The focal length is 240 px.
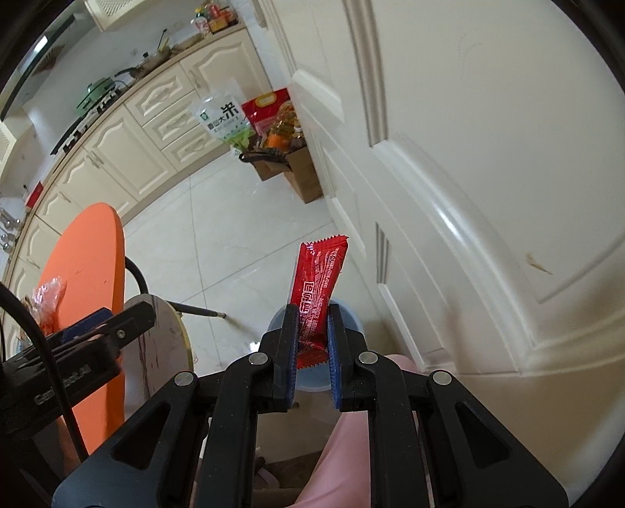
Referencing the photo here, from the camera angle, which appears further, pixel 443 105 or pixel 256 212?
pixel 256 212

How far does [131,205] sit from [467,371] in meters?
2.034

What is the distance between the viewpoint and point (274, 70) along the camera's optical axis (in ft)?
3.130

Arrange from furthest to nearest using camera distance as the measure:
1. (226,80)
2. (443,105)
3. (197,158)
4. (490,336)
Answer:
(197,158) > (226,80) > (490,336) > (443,105)

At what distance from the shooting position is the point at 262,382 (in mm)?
72

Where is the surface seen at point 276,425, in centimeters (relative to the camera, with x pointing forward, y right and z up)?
(69.2, -12.0, -61.8)

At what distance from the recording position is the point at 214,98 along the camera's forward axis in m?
1.088

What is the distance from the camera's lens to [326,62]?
0.222 m

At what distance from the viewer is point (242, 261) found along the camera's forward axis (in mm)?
1057

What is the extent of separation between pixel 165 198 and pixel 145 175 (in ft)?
0.768

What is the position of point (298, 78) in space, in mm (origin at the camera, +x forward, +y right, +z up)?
(365, -22, 322)

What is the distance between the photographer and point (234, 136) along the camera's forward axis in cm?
129.9

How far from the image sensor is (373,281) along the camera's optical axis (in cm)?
66.4

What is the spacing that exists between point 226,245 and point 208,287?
221mm

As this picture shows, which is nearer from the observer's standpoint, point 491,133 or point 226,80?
point 491,133

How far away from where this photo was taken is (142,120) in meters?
1.033

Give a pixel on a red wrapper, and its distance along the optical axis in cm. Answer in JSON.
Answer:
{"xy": [318, 285], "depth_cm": 12.2}

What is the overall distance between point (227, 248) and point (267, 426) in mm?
806
